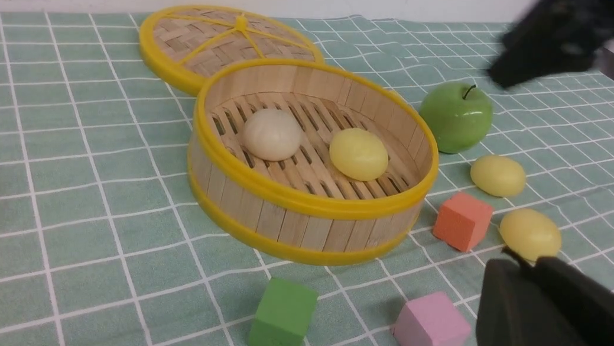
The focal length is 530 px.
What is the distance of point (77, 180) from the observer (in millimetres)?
431

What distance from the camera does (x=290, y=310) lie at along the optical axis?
1.125 feet

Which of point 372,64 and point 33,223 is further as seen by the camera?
point 372,64

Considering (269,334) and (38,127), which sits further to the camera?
(38,127)

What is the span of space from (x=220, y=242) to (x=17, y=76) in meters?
0.274

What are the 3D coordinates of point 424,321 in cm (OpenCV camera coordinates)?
(7.9, 10.0, 36.0)

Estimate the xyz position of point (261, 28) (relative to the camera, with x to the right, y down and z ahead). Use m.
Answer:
(-0.059, -0.189, 0.693)

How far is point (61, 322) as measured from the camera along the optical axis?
0.336 meters

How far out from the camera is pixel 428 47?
849mm

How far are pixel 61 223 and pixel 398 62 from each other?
20.98 inches

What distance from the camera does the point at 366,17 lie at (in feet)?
2.839

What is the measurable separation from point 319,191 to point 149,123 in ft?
0.593

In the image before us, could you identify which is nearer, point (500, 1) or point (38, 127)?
point (38, 127)

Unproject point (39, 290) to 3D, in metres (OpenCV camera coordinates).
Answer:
(-0.171, 0.075, 0.348)

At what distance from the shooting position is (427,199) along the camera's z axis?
535mm

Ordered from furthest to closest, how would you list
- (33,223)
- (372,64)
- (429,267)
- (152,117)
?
(372,64) → (152,117) → (429,267) → (33,223)

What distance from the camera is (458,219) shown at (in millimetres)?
474

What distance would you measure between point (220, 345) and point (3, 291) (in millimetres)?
140

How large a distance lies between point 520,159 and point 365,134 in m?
0.264

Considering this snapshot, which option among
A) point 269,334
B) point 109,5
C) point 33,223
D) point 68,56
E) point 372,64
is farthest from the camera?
point 372,64

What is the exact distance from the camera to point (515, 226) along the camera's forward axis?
48.7cm

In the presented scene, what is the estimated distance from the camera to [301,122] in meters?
0.527

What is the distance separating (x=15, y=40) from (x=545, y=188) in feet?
1.960
